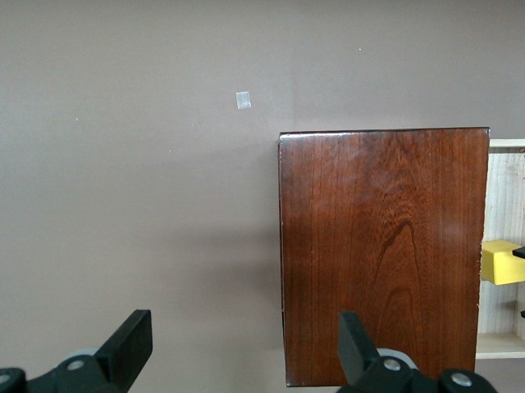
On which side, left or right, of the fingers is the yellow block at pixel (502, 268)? right
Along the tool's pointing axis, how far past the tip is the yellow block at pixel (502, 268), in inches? 11.0 inches
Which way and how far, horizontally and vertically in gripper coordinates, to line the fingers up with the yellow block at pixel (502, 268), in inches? right by 13.6 inches / down by 2.3 inches
